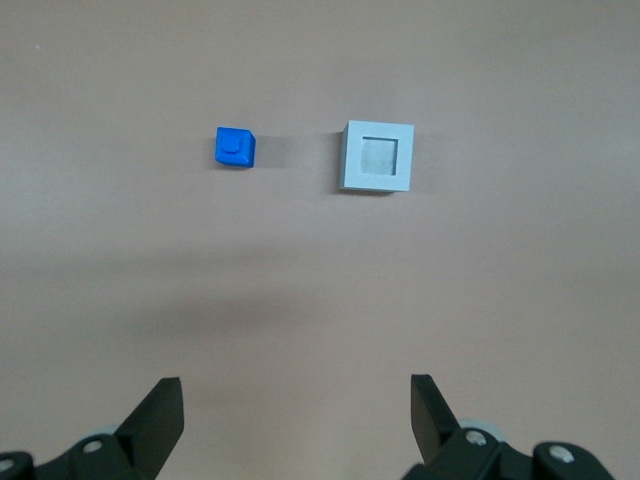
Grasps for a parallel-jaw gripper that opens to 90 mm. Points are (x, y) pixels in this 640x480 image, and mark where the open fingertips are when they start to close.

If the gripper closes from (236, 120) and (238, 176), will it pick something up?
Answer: Yes

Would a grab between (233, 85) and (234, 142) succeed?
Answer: No

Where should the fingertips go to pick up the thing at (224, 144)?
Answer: [[211, 145], [259, 150]]

